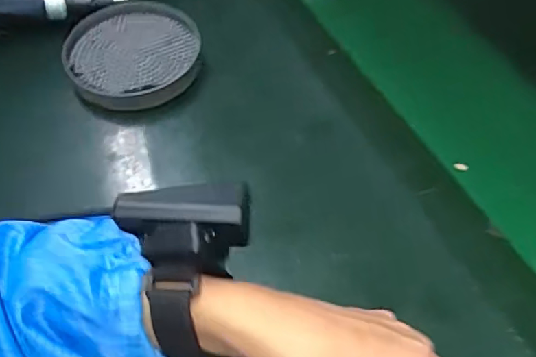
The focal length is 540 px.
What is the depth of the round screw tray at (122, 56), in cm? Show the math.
Edge pixels: (61, 56), (200, 56)
True span ≈ 12.0 cm
Span in pixels = 200 - 61 = 139 px
Distance from the camera = focal length * true span / span in pixels = 540 * 12.0 / 139 = 46.6 cm
